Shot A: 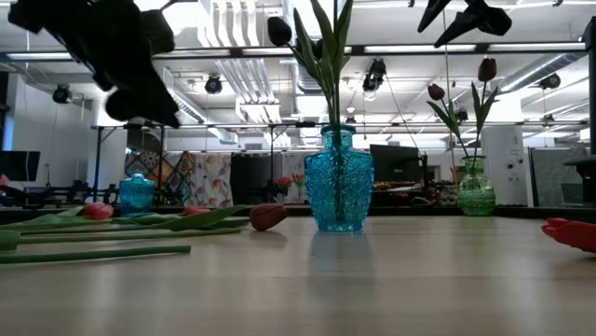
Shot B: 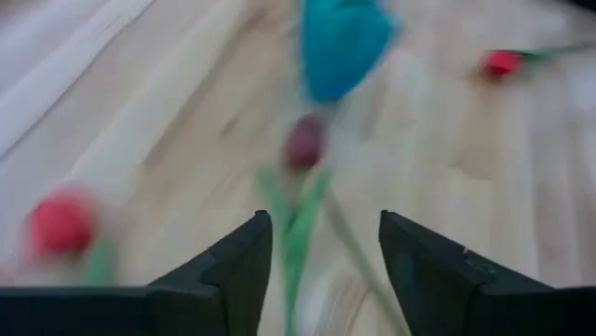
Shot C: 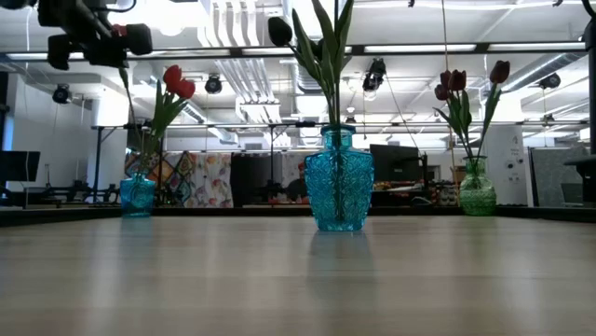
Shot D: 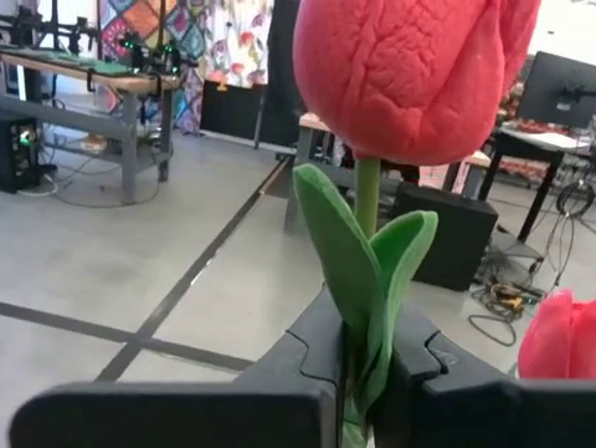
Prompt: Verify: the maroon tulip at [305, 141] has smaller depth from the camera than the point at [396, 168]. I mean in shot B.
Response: yep

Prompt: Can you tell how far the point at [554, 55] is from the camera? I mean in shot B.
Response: Its depth is about 43.2cm.

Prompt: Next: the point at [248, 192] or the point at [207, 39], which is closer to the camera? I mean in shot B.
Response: the point at [248, 192]

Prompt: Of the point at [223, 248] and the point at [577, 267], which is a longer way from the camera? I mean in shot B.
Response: The point at [577, 267] sits farther back.

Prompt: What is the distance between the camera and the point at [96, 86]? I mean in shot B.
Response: 27.0cm or so.

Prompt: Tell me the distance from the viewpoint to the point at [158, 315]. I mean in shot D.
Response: Its depth is about 190.1cm.

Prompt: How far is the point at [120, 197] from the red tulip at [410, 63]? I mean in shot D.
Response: They're about 323.6cm apart.

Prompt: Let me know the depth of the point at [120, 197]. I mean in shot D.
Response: About 302.2cm from the camera.

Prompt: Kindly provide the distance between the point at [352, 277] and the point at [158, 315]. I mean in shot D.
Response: Roughly 198.4cm.

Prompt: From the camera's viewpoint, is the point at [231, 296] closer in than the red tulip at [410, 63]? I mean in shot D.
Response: nope

